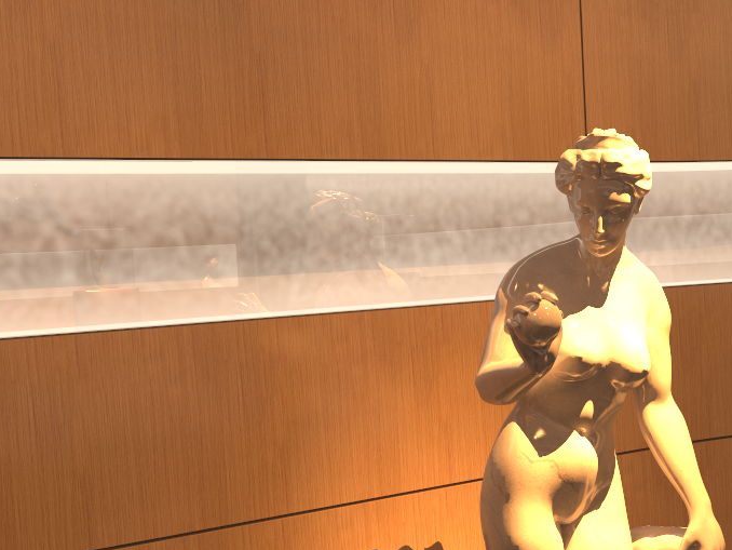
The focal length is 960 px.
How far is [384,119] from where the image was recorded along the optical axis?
103 inches

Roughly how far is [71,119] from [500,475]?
128 cm

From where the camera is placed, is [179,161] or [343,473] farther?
[343,473]

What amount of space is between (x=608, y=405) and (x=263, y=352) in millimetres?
869

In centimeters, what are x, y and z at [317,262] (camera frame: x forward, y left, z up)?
(253, 13, 3)

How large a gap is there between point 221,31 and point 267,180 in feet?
1.25

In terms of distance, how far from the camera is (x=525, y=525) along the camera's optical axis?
6.88 ft

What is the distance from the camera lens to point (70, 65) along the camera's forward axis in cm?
225

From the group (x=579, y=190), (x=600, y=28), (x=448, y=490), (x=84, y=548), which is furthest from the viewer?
(x=600, y=28)

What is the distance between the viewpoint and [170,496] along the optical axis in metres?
2.33

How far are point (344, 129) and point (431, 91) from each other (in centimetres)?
30

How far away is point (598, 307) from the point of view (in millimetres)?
2131

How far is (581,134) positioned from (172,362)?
1.43 m

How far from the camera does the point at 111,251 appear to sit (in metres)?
2.28

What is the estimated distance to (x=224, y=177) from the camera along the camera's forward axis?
2.42m

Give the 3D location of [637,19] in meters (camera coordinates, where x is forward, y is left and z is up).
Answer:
(3.04, -0.86, 0.81)

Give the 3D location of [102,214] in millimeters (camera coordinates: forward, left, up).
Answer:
(2276, 620, 141)

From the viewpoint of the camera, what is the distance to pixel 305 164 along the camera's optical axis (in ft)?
8.26

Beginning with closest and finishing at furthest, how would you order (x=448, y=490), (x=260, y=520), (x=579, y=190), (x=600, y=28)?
(x=579, y=190) < (x=260, y=520) < (x=448, y=490) < (x=600, y=28)

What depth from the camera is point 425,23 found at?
2.69 m

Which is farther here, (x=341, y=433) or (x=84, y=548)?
(x=341, y=433)

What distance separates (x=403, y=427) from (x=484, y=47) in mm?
1113

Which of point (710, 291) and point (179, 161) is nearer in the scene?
point (179, 161)
